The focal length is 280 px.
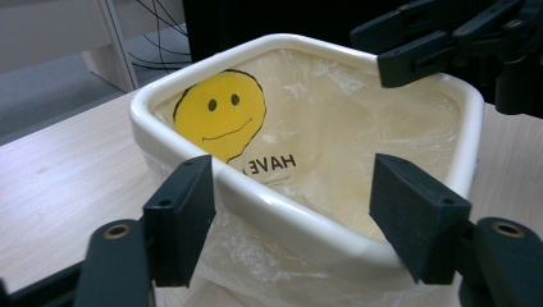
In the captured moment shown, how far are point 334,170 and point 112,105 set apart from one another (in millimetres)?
349

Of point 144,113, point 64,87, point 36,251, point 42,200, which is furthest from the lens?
point 64,87

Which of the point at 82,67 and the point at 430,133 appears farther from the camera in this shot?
the point at 82,67

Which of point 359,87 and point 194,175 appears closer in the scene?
point 194,175

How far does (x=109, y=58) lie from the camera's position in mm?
1590

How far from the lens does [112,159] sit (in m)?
0.33

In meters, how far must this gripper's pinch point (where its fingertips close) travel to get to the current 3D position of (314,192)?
0.16

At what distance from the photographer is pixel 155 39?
2.11 meters

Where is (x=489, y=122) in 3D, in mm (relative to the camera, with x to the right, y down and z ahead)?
(321, -47, 405)

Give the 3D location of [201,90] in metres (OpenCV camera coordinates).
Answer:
(-0.045, -0.041, 0.180)

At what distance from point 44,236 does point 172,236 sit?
26.5 cm

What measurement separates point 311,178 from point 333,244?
191 millimetres

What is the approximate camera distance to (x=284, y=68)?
0.23 metres

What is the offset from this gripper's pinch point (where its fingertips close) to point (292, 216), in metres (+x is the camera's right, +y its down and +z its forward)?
(-0.003, 0.011, -0.031)

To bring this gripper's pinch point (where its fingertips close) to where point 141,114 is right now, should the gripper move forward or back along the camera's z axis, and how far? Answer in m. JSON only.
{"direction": "forward", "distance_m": 0.019}

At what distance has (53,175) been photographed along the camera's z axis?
305mm

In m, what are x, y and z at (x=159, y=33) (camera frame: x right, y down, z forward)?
(-0.877, -0.939, 2.163)

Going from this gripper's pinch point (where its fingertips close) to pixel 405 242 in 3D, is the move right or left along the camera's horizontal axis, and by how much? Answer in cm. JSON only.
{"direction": "right", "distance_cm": 2.6}

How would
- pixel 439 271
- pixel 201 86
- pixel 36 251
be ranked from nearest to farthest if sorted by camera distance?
1. pixel 439 271
2. pixel 201 86
3. pixel 36 251

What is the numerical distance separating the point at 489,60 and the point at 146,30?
173.0cm

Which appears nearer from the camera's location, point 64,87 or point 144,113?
point 144,113

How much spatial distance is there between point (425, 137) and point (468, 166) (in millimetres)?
86

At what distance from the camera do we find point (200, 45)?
1.59 metres

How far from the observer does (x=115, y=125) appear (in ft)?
1.24

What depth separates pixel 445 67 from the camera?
6.76 inches

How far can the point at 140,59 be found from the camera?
1.92m

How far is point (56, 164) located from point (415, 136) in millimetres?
373
